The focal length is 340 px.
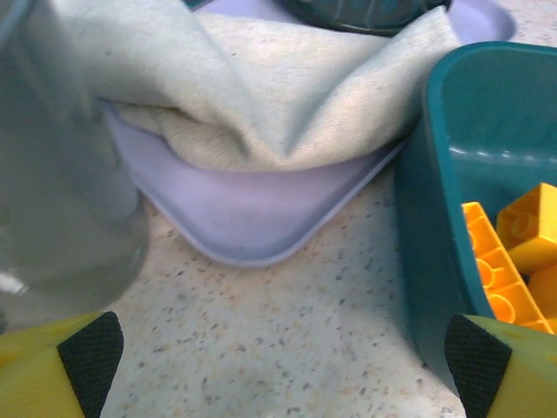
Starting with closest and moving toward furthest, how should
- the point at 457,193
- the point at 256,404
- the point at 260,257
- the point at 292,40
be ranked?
the point at 457,193, the point at 256,404, the point at 260,257, the point at 292,40

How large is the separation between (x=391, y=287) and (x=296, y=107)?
103mm

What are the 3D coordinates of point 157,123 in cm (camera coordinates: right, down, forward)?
(-6.2, -4.3, 17.2)

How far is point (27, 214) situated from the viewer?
8.1 centimetres

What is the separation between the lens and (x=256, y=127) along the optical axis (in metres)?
0.156

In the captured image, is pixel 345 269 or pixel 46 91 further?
pixel 345 269

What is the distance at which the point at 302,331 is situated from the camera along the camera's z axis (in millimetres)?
148

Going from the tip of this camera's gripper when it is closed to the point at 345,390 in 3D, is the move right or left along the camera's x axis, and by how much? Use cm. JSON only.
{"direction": "right", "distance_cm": 2.6}

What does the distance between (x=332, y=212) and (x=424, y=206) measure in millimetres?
43

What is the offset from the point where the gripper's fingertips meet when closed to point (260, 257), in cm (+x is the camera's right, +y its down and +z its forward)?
(-0.9, -1.2, 6.1)

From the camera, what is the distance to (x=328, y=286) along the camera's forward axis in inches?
6.25

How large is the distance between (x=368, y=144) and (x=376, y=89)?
0.026m

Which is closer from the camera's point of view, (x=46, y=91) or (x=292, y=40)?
(x=46, y=91)

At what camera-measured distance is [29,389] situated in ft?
0.199

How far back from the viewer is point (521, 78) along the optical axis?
0.149 meters

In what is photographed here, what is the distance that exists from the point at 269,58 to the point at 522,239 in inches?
6.39

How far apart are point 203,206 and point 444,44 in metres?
0.141

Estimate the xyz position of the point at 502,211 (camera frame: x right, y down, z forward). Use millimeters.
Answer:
(116, 1, 173)

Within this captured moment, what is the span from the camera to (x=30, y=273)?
0.094 meters

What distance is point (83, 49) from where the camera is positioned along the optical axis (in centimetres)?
16.2

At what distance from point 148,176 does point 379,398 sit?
147 mm

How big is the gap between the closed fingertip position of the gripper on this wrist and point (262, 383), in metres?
0.057

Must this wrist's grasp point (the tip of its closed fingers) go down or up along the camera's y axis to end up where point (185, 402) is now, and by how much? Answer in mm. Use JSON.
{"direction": "down", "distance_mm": 41}

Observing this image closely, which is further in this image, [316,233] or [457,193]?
[316,233]

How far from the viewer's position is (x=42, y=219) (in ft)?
0.281

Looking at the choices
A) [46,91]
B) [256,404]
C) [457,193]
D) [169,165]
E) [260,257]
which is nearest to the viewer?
[46,91]

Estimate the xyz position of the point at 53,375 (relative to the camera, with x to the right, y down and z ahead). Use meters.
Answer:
(-0.045, 0.033, 0.067)
